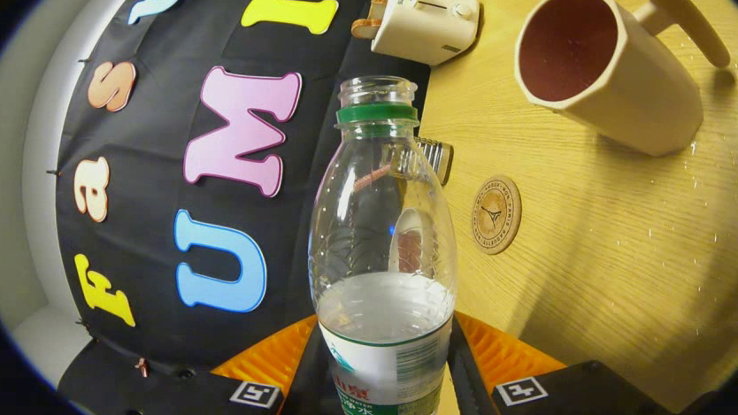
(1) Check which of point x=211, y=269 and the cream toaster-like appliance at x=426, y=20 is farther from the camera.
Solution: point x=211, y=269
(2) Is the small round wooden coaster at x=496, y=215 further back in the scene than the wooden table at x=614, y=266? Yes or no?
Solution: yes
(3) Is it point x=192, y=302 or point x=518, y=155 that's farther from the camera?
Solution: point x=192, y=302
